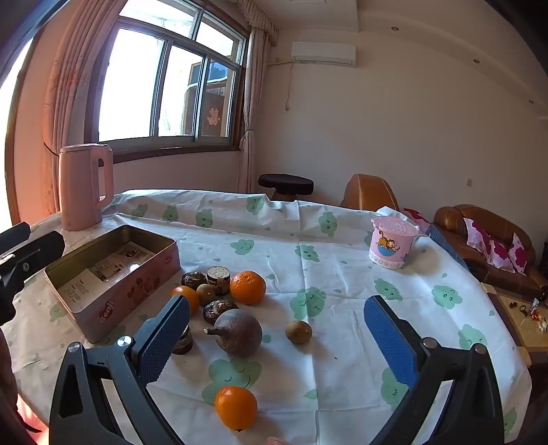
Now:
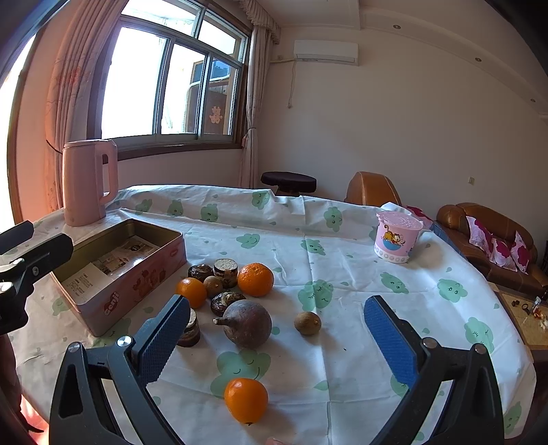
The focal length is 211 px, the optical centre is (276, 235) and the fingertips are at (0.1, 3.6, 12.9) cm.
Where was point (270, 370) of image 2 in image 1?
[261, 379]
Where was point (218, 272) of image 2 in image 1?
[211, 281]
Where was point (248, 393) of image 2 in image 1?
[237, 401]
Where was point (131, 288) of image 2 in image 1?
[126, 295]
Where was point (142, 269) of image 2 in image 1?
[137, 277]
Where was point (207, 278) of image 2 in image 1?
[200, 286]
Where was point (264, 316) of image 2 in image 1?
[254, 326]
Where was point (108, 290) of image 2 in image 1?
[103, 298]
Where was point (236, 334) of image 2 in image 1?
[226, 344]
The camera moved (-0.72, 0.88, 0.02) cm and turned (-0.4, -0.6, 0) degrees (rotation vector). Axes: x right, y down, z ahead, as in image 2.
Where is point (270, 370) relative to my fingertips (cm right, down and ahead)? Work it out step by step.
Same point in image 1: (261, 379)
Lens distortion: too large to triangulate
Depth: about 16.7 cm
Right of the camera: about -0.5 cm
Down from the camera: about 12.6 cm
From the fingertips = (right, down, depth) - fingertips = (-0.5, 12.6, 16.7) - (0.1, 3.6, 12.9) = (-0.6, 9.0, 3.8) cm
Between the fingers? no
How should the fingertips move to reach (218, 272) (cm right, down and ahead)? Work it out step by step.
Same point in image 1: (211, 281)
Lens distortion: small
With the camera's turn undone = (211, 281) rotated by (0.4, 0.6, 0) degrees = (214, 279)
Shift in y = 279 - 272 = 7 px, too small to triangulate
Depth: about 26.3 cm
Right of the camera: about -7.5 cm
Down from the camera: about 4.8 cm
From the fingertips = (right, down, depth) - fingertips = (-7.5, 4.8, 26.3) - (0.1, 3.6, 12.9) = (-7.6, 1.2, 13.4) cm
Between the fingers? no
